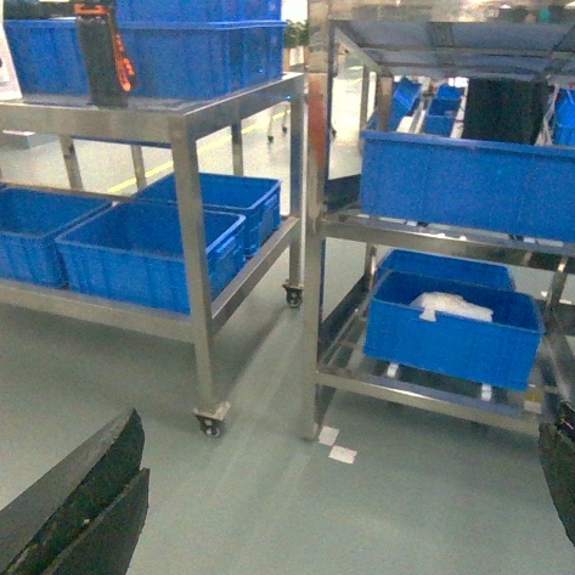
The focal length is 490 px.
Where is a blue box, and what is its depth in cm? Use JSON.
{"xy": [514, 189], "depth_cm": 95.4}
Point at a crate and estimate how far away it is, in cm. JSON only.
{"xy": [492, 353], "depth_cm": 120.0}
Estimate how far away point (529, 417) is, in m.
1.134
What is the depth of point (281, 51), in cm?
145.6
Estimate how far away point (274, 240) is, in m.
1.676
